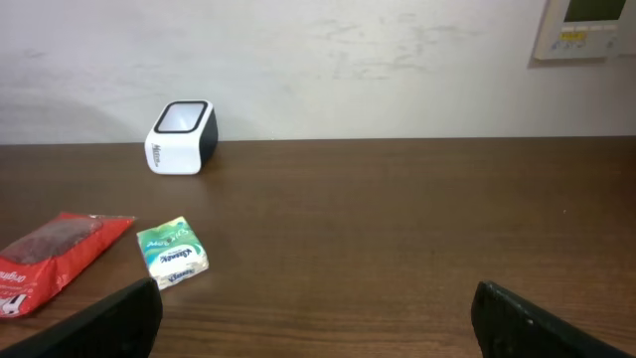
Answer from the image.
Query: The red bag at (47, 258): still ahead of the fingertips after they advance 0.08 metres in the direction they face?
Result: Yes
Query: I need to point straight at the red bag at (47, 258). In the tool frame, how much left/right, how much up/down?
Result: Move the gripper 0.262 metres to the left and 0.129 metres down.
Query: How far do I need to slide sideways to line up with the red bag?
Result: 0.262 metres to the left or so.
